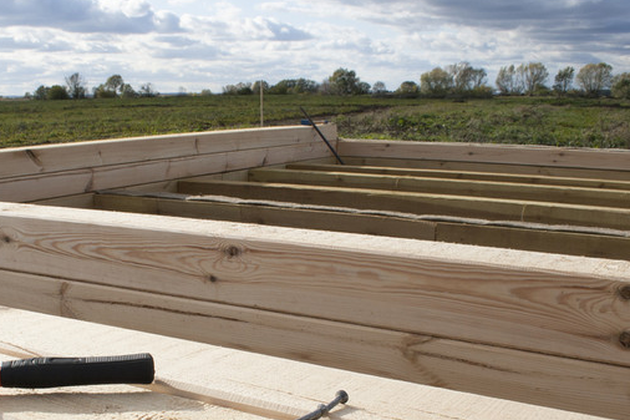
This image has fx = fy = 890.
### Tell me the distance from the viewpoint to the rubber grip on handle.
about 74.7cm

### I wonder if the spot at pixel <593, 403> is further away from the camera than the spot at pixel <157, 394>. (Y/N)
Y

### Judge whether the spot at pixel <628, 291> lies more than 200cm away from the camera. (Y/N)
N

